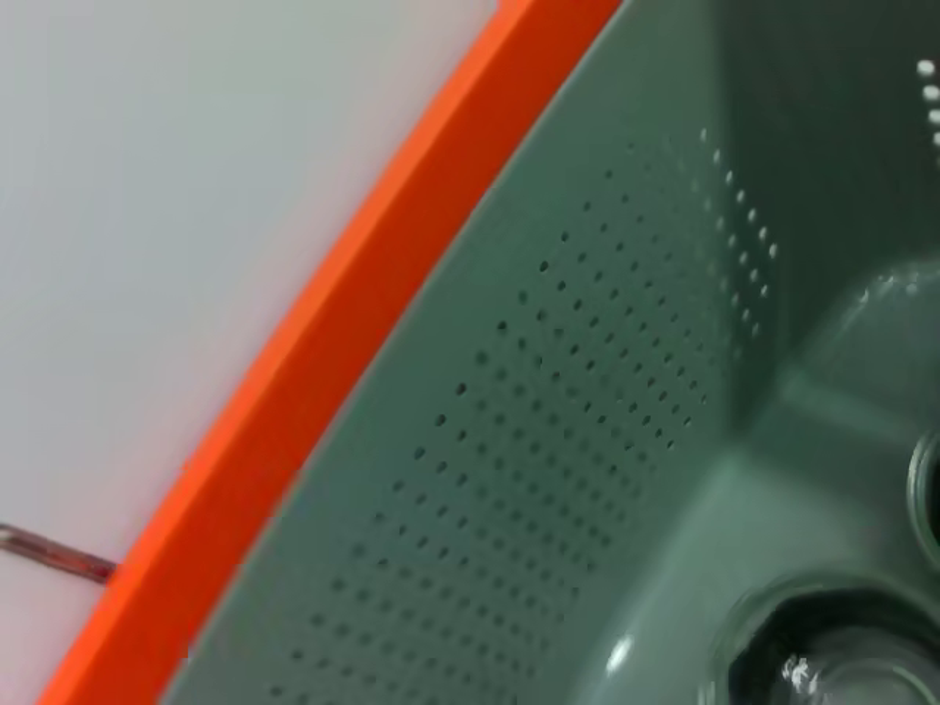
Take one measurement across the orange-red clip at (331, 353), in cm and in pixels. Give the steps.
Real size ≈ 2.2 cm
Edge pixels: (283, 321), (360, 373)
Size in the image = sqrt((360 - 283)^2 + (373 - 321)^2) = 93 px
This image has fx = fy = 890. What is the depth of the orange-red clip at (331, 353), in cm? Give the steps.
Distance = focal length * real size / size in the image = 890 * 2.2 / 93 = 21.1 cm
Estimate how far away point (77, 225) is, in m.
0.17
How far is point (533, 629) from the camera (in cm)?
30.1
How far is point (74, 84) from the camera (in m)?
0.17
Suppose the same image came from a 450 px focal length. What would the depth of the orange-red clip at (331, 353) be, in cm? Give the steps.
Distance = focal length * real size / size in the image = 450 * 2.2 / 93 = 10.6 cm
